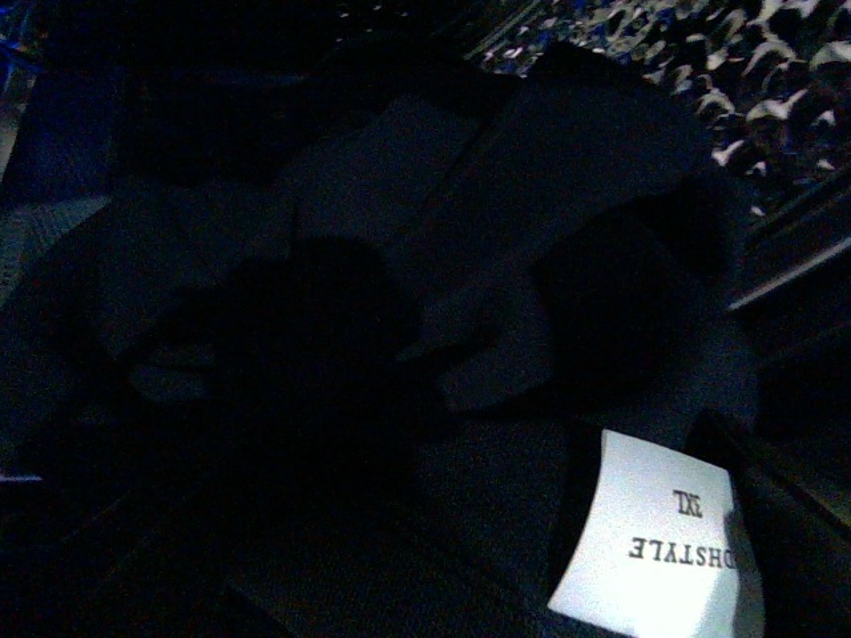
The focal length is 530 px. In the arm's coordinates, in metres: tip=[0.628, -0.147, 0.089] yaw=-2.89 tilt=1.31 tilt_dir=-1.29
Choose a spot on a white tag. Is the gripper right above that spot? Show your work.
White tag: at (662, 565)
Where the gripper would land: (478, 422)
Offset right in the image ≈ 0.025 m
Offset up in the image ≈ -0.029 m
Image right, in the arm's axes = (cos(yaw), sin(yaw)) = (cos(-2.89), sin(-2.89)) = (-0.969, -0.249)
Image up, in the arm's axes = (-sin(yaw), cos(yaw)) = (0.249, -0.969)
Move = offset right * image right + offset up * image up = 0.025 * (-0.969, -0.249) + (-0.029) * (0.249, -0.969) = (-0.031, 0.022) m
Goal = tip + move = (0.628, -0.147) + (-0.031, 0.022) = (0.597, -0.125) m
Distance to move = sqrt((-0.031)^2 + 0.022^2) = 0.038 m
Lined up (within 0.02 m)? 0.038 >= 0.02, so no
